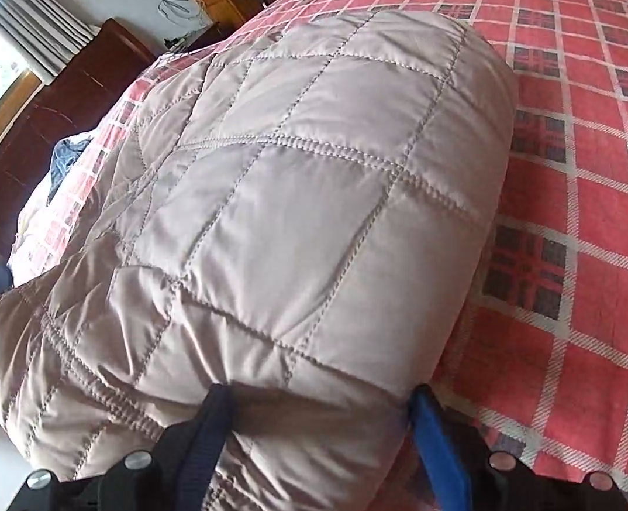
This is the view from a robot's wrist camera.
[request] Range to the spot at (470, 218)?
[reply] 5.3 in.
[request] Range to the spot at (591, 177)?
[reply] 6.4 in.
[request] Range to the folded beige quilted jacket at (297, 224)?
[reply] 5.3 in.
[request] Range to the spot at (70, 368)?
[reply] 5.5 in.
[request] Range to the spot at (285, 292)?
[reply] 5.0 in.
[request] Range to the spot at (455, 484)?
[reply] 2.6 in.
